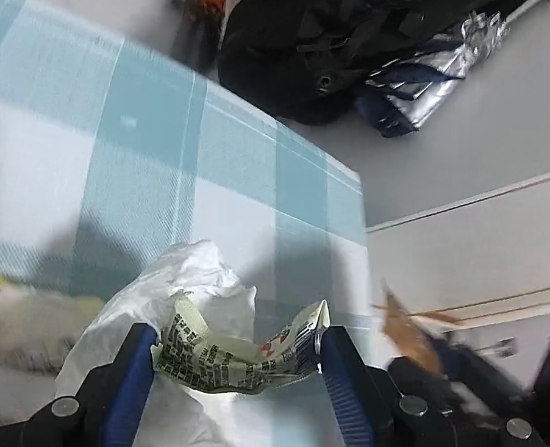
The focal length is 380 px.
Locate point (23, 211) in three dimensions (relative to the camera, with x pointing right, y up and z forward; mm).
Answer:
(-118, 7, 150)

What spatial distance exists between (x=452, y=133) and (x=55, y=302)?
0.437 m

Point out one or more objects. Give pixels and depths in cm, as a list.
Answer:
- crumpled printed wrapper (232, 364): 10.8 cm
- rumpled white plastic bag (197, 272): 12.6 cm

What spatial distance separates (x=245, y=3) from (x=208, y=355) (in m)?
0.596

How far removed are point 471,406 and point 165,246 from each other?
18.9 centimetres

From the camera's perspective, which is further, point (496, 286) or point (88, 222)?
point (496, 286)

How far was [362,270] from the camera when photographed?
1.206 ft

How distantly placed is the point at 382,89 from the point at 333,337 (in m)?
0.373

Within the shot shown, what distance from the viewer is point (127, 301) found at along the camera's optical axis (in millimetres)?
111

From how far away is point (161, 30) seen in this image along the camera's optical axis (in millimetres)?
847

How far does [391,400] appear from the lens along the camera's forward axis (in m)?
0.079

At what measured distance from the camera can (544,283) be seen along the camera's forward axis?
2.733 feet

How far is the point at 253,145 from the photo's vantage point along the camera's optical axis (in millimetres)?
290

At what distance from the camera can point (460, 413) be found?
5.97 inches

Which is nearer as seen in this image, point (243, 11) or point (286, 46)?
point (286, 46)

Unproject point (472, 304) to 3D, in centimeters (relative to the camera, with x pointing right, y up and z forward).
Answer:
(63.5, -24.7, 106.4)

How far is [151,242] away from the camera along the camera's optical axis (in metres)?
0.202

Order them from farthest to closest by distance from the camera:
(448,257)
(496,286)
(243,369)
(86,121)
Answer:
(496,286) > (448,257) > (86,121) > (243,369)
